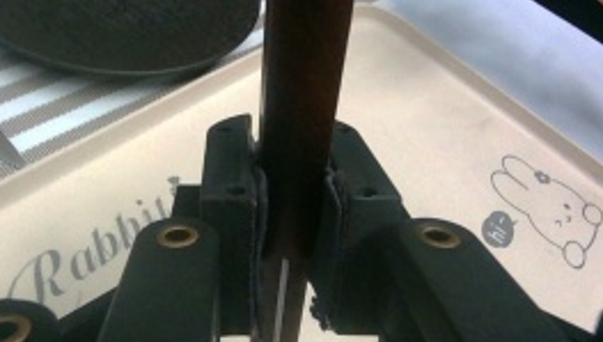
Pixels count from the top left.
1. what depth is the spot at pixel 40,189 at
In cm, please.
Roughly 21.8 centimetres.
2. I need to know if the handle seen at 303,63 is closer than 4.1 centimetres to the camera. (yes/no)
no
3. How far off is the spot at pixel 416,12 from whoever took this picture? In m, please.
Roughly 0.453 metres.
